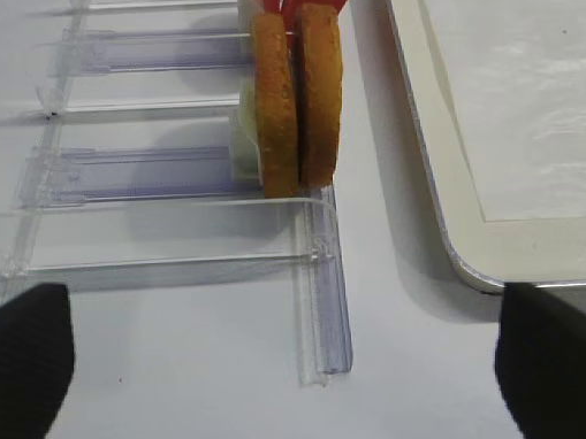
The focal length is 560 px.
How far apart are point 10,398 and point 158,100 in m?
0.305

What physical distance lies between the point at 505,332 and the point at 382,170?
0.235 meters

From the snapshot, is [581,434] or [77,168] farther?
[77,168]

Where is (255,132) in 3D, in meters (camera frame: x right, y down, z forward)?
(-0.019, -0.043, 0.278)

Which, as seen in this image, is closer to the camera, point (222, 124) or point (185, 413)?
point (185, 413)

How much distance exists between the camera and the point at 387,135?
0.361 metres

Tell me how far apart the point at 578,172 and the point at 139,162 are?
0.876ft

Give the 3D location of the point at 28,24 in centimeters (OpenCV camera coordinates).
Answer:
(-20.0, -14.7, 41.9)

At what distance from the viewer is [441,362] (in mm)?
285

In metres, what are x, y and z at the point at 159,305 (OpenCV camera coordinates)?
(-0.071, 0.045, 0.301)

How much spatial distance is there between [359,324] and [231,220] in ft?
0.310

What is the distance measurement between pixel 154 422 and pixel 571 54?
0.356 meters

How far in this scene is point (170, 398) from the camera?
0.276 metres

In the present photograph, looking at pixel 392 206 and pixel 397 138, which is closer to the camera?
pixel 392 206

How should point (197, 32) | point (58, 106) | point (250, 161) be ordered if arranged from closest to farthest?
point (250, 161)
point (58, 106)
point (197, 32)

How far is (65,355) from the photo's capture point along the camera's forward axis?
0.386ft

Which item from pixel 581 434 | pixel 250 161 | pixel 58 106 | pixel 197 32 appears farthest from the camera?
pixel 197 32

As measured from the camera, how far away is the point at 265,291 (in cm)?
30.5

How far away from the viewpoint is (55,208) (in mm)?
333

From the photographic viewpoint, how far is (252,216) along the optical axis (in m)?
0.330

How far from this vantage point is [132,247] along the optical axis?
31.9 centimetres

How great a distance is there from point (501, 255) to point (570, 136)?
10.4cm

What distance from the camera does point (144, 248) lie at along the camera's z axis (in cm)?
31.9
